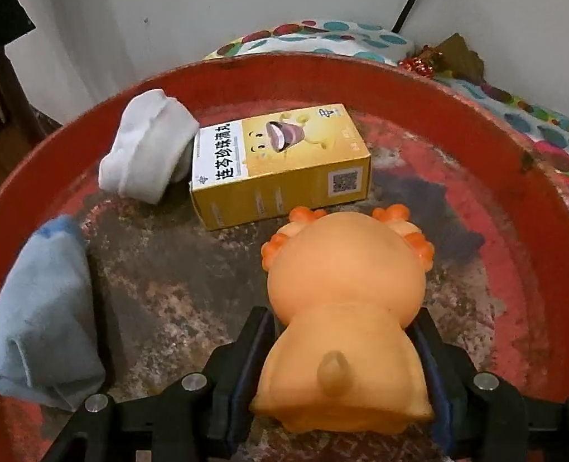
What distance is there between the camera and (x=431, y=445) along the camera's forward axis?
0.100 metres

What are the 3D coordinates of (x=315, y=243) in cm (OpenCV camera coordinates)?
(1.0, 0.4, 10.7)

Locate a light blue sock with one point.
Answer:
(42,319)

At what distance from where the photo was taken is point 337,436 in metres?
0.109

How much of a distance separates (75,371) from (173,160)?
0.111 metres

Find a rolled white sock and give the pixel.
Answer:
(145,154)

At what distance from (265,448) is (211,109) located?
0.221 metres

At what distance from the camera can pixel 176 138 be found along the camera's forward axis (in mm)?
170

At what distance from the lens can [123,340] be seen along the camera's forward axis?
141 millimetres

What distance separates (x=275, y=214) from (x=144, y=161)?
0.242 feet

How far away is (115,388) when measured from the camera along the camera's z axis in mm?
127

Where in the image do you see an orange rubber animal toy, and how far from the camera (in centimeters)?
(346, 274), 9.7 centimeters

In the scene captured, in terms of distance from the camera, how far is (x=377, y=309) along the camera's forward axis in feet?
0.302

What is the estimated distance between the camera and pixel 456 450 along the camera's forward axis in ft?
0.195

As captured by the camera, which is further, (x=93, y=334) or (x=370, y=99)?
(x=370, y=99)

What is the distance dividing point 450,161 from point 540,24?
0.561 feet

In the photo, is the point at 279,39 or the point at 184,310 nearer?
the point at 184,310

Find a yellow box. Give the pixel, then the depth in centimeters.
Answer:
(279, 168), 15.5 centimeters

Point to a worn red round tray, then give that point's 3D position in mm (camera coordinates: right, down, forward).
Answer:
[535, 222], at (120, -4, 134)

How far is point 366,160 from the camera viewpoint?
15.6 centimetres

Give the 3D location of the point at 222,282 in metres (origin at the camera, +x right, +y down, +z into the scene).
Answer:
(-0.029, 0.023, 0.156)

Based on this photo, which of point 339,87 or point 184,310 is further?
point 339,87
